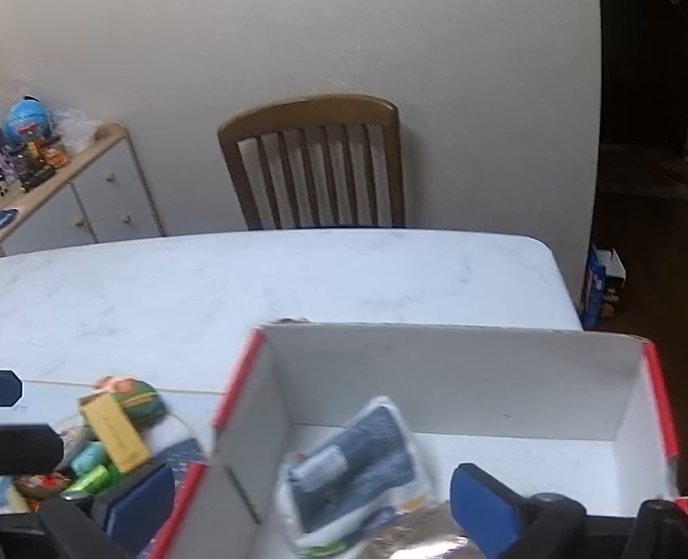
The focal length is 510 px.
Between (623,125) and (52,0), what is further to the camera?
(623,125)

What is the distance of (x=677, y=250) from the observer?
1.834 metres

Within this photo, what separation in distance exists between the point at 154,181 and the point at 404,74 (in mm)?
799

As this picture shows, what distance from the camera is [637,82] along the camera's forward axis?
2.392 meters

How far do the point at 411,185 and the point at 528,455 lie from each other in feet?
3.553

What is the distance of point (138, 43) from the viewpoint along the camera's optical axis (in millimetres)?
1207

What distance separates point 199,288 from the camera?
628 millimetres

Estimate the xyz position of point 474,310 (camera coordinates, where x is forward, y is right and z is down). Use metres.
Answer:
(0.516, 0.136, 0.030)

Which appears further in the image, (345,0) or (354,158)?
(354,158)

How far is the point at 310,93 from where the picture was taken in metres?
1.257

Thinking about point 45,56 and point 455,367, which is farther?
point 45,56

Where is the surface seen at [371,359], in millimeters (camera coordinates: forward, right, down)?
(363, 20, 58)

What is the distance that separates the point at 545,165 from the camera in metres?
1.271

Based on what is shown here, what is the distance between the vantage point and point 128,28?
117.9 cm

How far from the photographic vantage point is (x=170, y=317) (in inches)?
23.06

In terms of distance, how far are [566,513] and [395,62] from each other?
1.247m

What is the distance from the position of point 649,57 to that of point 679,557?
3091 mm

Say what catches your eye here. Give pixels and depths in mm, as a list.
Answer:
- white table (257, 281): 620 mm
- silver foil packet (414, 558): 260 mm
- box (436, 376): 360 mm
- blue-and-white packet (352, 471): 321 mm
